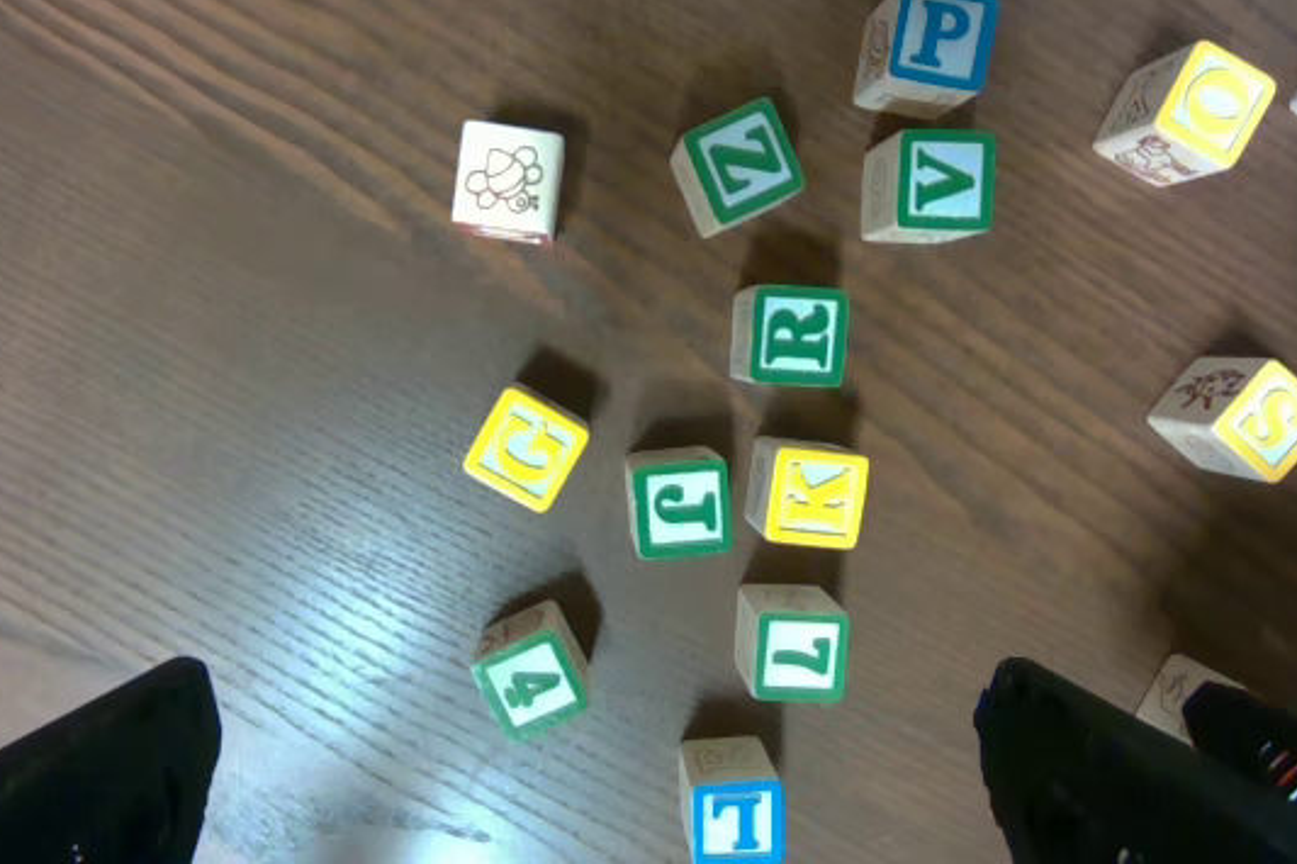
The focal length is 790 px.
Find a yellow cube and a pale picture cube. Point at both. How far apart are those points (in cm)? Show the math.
Yellow cube: at (529, 446), depth ≈ 24.5 cm
Pale picture cube: at (514, 156), depth ≈ 23.6 cm
Difference across the image ≈ 8.7 cm
Depth difference = 24.5 - 23.6 = 0.9 cm
Total distance = sqrt(difference across the image^2 + depth difference^2) = sqrt(8.7^2 + 0.9^2) = 8.7 cm
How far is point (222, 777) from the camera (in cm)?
28.3
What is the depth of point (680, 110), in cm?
26.6
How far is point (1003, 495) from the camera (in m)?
0.282
